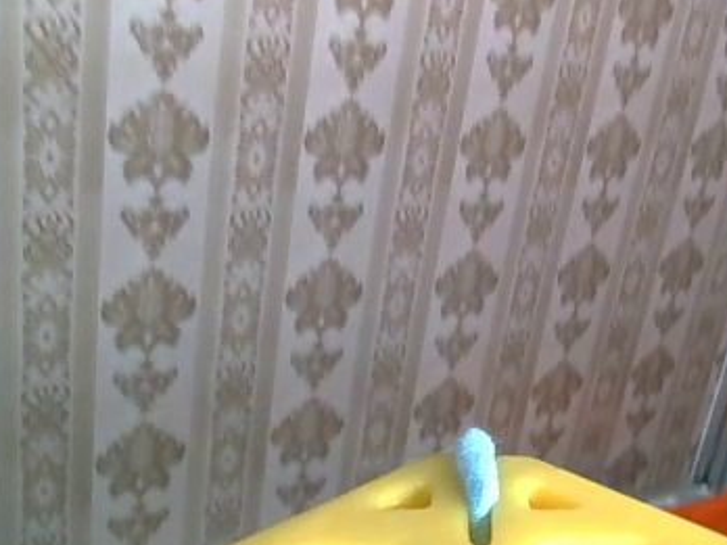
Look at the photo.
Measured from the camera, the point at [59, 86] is 54.8 cm away.
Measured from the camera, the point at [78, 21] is 53.4 cm away.
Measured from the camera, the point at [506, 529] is 7.4 cm away.
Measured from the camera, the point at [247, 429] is 72.7 cm away.
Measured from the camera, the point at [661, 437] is 98.6 cm away.
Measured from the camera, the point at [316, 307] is 70.3 cm away.
